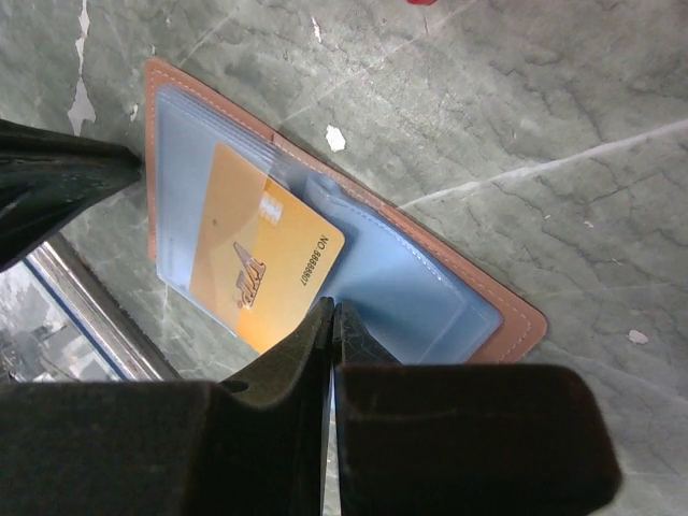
> Tell me by how much the spot at pixel (300, 244) is farther from the camera than the spot at pixel (357, 20).
~32 mm.
> i need the depth for the spot at pixel (347, 153)
~129 mm.
> how far away is the spot at pixel (138, 42) from the camera in this shot
~159 mm.
> How far away from the viewer does the spot at pixel (527, 340) sit?
~122 mm.
> What's the z-distance of the spot at pixel (163, 42) from the camera?
~151 mm.
> In this picture, how far from the camera is the spot at pixel (669, 490)?
~120 mm.
